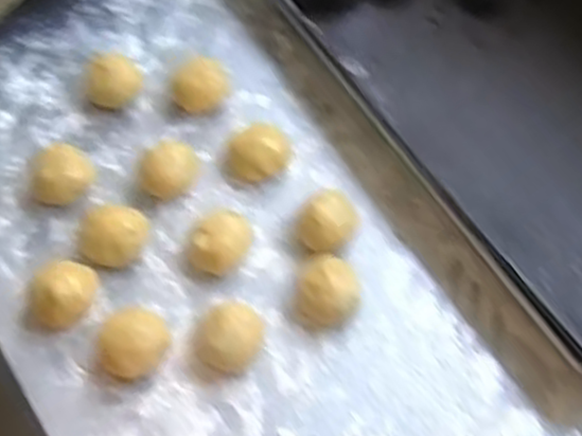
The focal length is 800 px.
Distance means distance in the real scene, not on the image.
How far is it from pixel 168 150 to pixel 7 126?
0.586 feet

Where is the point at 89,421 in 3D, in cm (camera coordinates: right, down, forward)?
(-16.6, 16.8, 65.5)

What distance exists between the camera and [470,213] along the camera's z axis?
29.12 inches

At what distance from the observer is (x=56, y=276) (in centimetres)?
66.8

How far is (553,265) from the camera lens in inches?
27.59

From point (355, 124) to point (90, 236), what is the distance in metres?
0.28

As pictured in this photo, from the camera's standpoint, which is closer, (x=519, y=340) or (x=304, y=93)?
(x=519, y=340)

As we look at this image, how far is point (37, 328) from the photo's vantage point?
68.9 cm

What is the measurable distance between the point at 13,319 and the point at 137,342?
4.90 inches

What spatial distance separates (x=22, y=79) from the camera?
803mm

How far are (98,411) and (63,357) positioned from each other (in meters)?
0.06

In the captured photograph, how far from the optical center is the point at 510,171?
746 mm

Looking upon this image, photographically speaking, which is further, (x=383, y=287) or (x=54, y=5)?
(x=54, y=5)

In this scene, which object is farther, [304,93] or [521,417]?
[304,93]

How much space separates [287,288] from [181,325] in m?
0.10

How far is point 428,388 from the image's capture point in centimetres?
67.8

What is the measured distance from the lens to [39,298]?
664 millimetres

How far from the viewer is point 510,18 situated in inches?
31.43

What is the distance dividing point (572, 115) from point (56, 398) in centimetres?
53.9

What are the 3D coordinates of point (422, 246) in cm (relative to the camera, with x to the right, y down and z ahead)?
(12.1, 2.6, 74.0)

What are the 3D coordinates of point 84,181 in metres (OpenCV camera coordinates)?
(-0.185, -0.033, 0.712)
